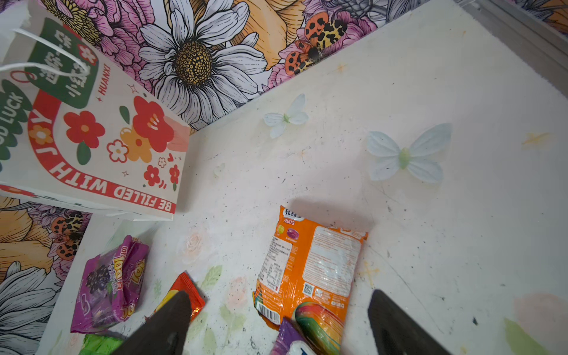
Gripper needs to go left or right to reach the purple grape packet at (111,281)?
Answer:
Left!
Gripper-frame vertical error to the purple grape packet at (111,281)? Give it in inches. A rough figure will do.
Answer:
It's 9 in down.
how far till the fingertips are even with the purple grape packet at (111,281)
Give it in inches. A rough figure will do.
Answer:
About 8 in, forward only.
